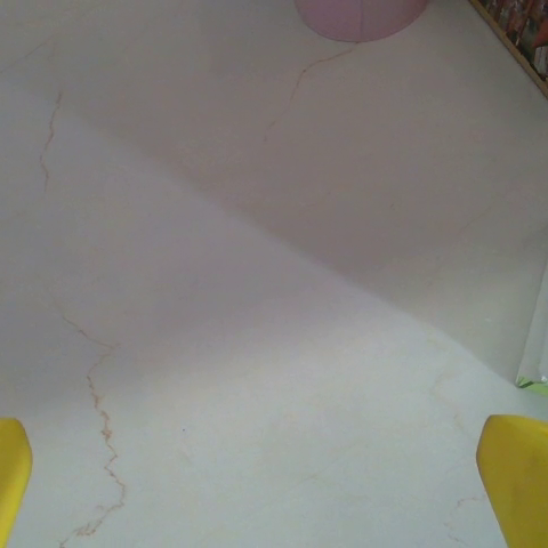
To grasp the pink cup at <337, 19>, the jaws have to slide right.
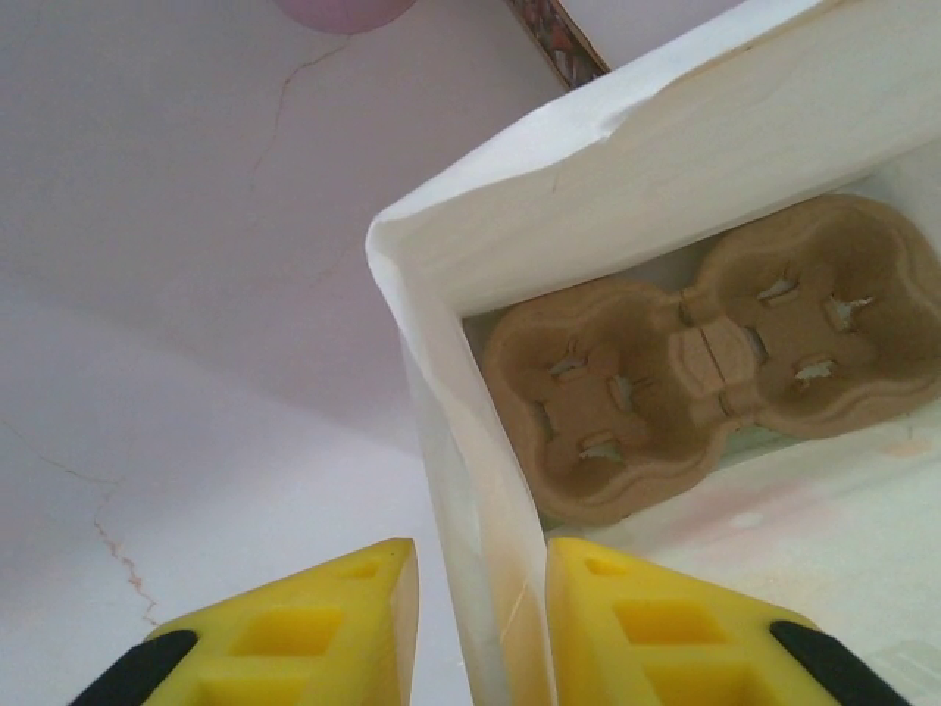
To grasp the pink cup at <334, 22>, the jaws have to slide left.
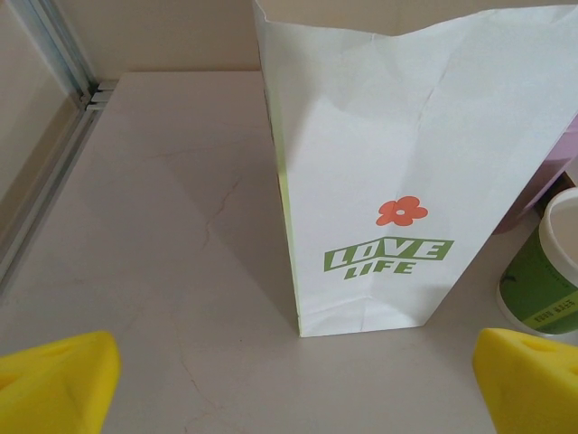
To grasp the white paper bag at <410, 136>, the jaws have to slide right.
